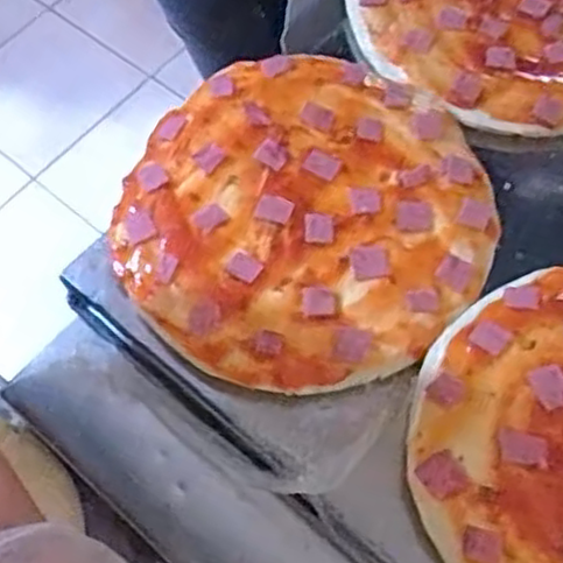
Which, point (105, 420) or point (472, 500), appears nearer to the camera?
point (472, 500)

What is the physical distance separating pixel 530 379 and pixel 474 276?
0.066 metres

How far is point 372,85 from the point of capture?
48.8 centimetres

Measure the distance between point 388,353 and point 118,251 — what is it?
151 millimetres

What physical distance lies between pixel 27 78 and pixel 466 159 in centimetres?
134.9

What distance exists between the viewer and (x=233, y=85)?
0.477 metres

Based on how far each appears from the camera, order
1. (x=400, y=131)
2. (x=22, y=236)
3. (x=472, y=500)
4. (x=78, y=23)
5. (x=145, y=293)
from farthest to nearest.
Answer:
(x=78, y=23) > (x=22, y=236) > (x=400, y=131) > (x=145, y=293) > (x=472, y=500)

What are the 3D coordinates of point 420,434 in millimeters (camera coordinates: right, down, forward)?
(62, 70, 373)

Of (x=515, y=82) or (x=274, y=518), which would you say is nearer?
(x=274, y=518)

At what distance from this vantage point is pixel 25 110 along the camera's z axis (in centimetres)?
156.2

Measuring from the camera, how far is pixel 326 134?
0.465 meters

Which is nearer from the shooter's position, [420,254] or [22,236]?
[420,254]

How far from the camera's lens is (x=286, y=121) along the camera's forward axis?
1.525ft

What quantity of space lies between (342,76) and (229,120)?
0.255ft

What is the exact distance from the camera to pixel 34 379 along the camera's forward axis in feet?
1.505

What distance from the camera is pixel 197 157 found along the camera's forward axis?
0.448 meters

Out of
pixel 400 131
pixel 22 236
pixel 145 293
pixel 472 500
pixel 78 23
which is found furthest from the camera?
pixel 78 23

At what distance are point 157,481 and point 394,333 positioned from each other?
154 millimetres

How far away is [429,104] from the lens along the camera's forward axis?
48.7 centimetres

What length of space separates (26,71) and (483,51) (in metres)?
1.313

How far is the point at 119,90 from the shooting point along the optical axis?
1.581 m

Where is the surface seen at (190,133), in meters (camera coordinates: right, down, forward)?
(-0.053, -0.085, 0.462)

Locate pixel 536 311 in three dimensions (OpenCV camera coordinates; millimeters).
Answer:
(124, 15, 408)
